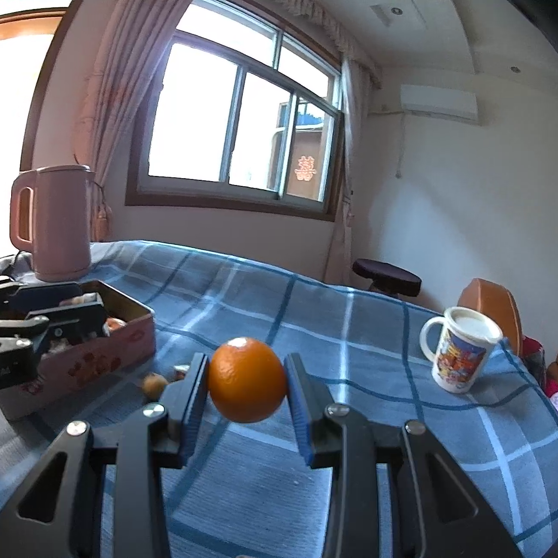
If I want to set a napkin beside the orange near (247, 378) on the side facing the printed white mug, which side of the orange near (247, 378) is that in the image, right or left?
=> right
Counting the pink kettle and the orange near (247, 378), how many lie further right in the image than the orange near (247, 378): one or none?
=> none
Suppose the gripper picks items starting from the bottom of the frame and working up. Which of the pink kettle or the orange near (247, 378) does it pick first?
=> the orange
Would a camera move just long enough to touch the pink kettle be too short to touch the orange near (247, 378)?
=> no
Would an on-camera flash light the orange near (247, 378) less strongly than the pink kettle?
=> no
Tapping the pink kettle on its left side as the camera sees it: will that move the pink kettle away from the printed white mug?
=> no
